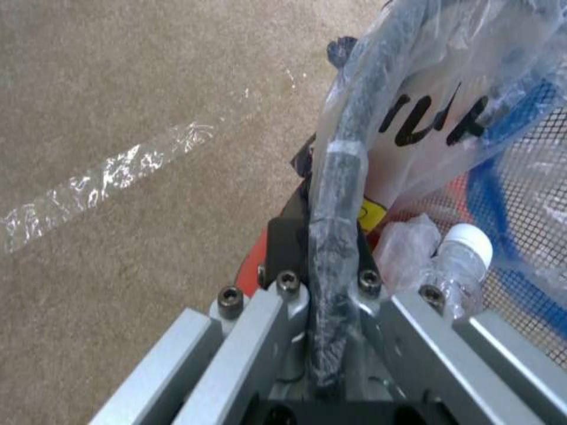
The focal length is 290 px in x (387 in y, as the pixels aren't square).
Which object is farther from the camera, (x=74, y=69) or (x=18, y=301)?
(x=74, y=69)

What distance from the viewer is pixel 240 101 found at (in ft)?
1.826

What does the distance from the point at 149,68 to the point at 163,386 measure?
1.779 feet

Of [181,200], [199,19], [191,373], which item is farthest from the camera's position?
[199,19]

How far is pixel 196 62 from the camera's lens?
55.5 cm

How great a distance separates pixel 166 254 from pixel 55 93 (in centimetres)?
26.1

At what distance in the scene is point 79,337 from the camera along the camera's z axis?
1.171 ft

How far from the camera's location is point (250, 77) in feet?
1.920

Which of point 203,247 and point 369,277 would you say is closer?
point 369,277

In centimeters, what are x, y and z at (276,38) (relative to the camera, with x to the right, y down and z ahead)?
(-1.5, -29.1, 64.5)

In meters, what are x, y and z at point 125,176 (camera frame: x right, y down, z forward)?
(-0.237, -0.040, 0.434)

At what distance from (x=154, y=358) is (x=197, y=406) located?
1.8 cm

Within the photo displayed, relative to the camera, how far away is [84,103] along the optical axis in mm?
454

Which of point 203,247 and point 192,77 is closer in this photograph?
point 203,247

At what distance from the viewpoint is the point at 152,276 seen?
40.6 cm

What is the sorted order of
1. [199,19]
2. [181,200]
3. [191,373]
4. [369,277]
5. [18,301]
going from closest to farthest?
[191,373]
[369,277]
[18,301]
[181,200]
[199,19]

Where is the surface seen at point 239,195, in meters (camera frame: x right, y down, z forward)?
(-0.073, -0.020, 0.487)

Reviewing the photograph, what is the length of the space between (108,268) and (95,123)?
0.180 meters

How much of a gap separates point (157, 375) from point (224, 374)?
0.055 ft

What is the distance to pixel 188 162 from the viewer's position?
48.1cm

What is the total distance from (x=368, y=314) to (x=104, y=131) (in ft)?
1.581

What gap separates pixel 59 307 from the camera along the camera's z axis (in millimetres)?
360

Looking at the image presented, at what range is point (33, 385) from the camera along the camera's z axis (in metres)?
0.330
